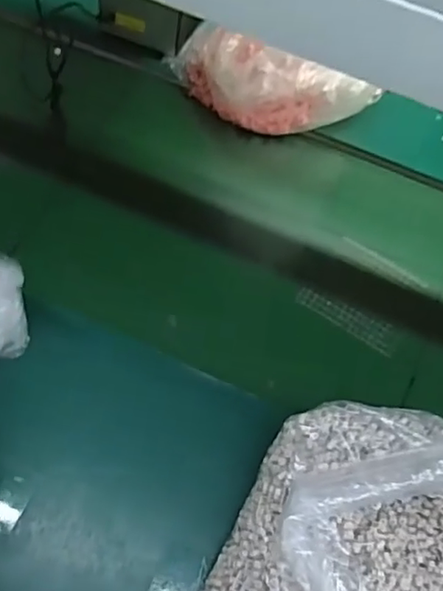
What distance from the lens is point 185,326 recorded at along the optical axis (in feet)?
2.163

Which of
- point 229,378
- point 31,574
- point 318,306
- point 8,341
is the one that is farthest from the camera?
point 318,306

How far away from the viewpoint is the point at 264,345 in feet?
2.164

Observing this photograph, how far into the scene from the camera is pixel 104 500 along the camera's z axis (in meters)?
0.558

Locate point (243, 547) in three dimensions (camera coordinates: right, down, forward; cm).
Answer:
(2.1, 23.3, 50.1)

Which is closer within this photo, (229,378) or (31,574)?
(31,574)

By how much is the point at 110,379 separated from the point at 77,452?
9.1cm

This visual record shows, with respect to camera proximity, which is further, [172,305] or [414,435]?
[172,305]

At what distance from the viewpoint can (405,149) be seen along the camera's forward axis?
0.874 meters

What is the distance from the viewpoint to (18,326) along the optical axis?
58.6cm

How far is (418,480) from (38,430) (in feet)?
1.231

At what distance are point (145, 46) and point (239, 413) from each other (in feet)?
1.840

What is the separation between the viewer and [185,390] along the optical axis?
637 millimetres

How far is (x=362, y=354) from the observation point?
0.685 m

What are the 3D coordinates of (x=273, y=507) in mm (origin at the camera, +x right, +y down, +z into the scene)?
(47, 189, 493)

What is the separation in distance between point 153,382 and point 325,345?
20.3 centimetres

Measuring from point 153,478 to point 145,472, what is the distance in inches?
0.42

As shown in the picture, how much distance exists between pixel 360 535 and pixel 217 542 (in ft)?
0.466

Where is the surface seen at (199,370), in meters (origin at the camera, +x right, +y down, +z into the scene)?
(-0.026, 0.088, 0.649)

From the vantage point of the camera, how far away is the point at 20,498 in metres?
0.544

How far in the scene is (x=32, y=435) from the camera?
1.902ft

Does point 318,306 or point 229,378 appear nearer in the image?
point 229,378

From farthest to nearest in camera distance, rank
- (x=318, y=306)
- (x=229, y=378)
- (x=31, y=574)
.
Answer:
1. (x=318, y=306)
2. (x=229, y=378)
3. (x=31, y=574)
